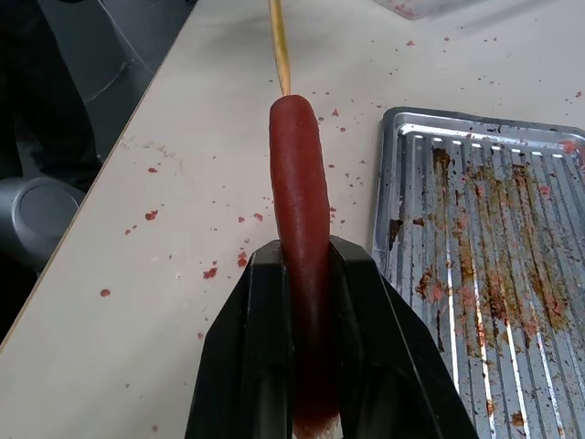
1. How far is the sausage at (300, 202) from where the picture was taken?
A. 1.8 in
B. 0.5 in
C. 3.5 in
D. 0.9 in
C
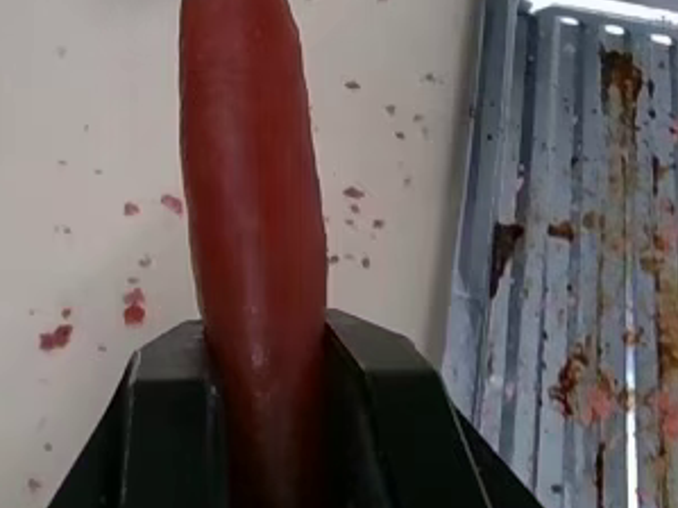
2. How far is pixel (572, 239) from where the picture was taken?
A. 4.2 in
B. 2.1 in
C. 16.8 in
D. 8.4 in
D
